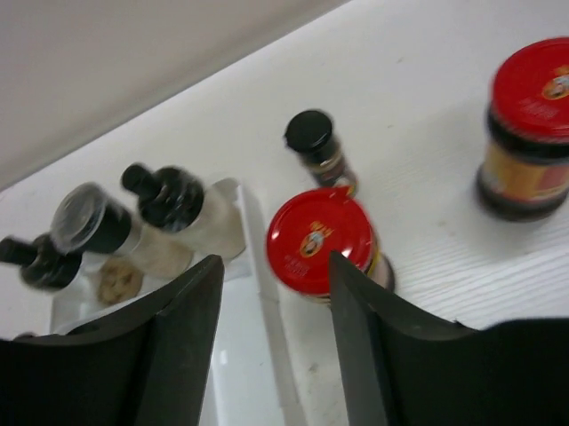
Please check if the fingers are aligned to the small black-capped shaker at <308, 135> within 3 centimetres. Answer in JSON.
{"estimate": false}

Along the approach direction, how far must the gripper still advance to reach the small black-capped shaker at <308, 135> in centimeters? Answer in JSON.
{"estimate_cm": 14.3}

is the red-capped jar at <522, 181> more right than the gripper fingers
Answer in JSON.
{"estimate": true}

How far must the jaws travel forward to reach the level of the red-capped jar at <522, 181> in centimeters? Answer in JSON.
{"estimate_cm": 8.3}

